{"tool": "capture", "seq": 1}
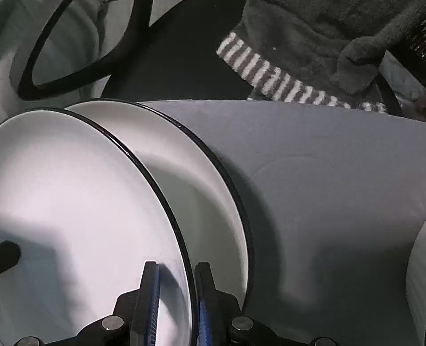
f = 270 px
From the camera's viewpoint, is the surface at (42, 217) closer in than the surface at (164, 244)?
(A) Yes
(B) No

B

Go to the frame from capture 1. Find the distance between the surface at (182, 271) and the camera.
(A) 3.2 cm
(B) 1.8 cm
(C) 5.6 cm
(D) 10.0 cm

D

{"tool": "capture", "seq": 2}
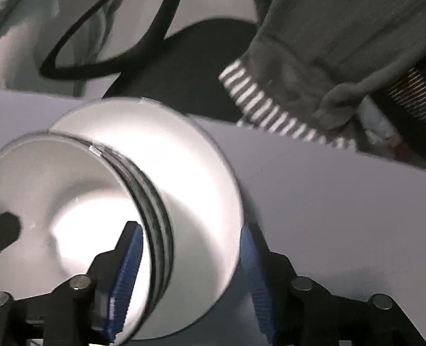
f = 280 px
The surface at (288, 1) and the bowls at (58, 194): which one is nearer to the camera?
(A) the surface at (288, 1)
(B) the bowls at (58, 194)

B

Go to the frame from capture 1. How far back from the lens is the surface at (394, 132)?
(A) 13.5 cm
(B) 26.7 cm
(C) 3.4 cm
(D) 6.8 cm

A

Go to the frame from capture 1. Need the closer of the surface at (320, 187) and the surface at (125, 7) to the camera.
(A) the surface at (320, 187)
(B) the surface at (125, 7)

A

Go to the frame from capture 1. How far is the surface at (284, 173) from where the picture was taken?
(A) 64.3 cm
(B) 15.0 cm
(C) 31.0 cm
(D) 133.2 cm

B

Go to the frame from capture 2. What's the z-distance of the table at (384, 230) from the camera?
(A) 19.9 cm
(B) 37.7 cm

A

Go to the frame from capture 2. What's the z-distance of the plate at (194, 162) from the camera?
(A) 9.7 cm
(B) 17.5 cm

B

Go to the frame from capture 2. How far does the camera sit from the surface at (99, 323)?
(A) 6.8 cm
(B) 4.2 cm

A

